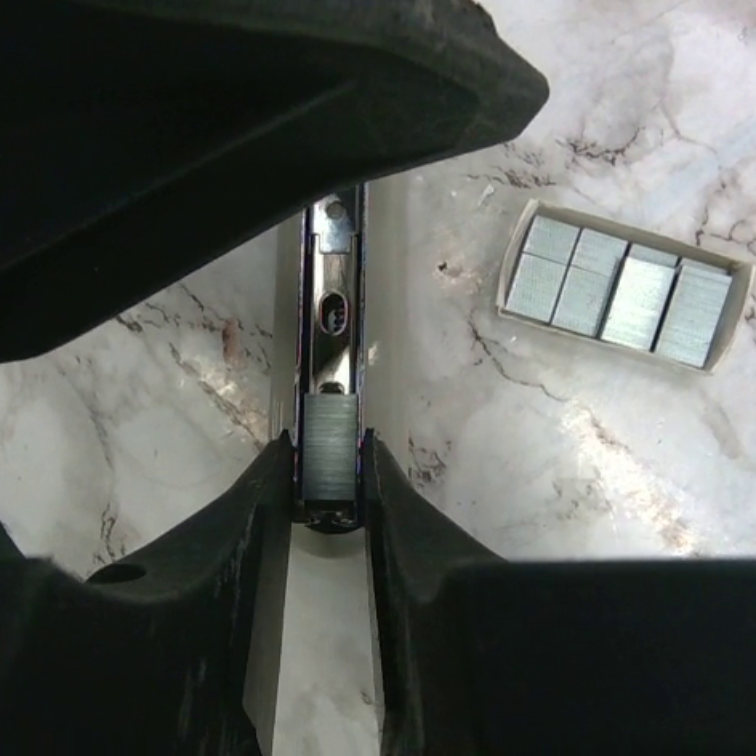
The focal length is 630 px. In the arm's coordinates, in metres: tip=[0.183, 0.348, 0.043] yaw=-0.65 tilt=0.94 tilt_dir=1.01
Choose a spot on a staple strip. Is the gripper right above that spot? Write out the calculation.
Staple strip: at (330, 436)
Where the gripper would land: (327, 458)
Gap right in the picture ≈ 0.003 m
Gap up in the picture ≈ 0.005 m
Picture right, in the arm's axes = (cos(yaw), sin(yaw)) = (cos(-0.65), sin(-0.65)) = (0.796, -0.605)
Picture up, in the arm's axes = (-sin(yaw), cos(yaw)) = (0.605, 0.796)
Move = gap right × picture right + gap up × picture up = 0.003 × (0.796, -0.605) + 0.005 × (0.605, 0.796) = (0.005, 0.002) m
Goal = tip + move = (0.183, 0.348) + (0.005, 0.002) = (0.188, 0.350) m
Length of the move = √(0.005² + 0.002²) = 0.005 m
Lined up (within 0.02 m)? 0.005 < 0.02, so yes
